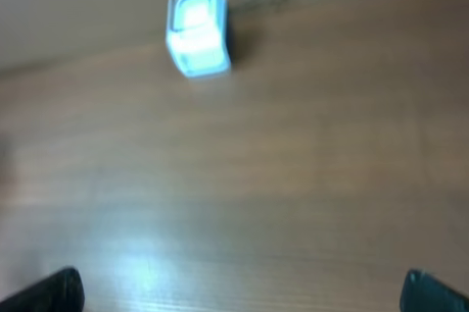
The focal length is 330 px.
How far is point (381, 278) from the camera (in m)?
0.29
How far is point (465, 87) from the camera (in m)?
0.38
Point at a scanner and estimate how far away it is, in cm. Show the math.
Position in the image: (198, 31)
Edges: (165, 30), (227, 28)
Apparent size = sqrt((227 - 165)^2 + (30 - 28)^2) = 62 px
True size: about 10.4 cm
Distance from the camera = focal length * true size / apparent size = 330 * 10.4 / 62 = 55.4 cm
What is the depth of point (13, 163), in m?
0.59
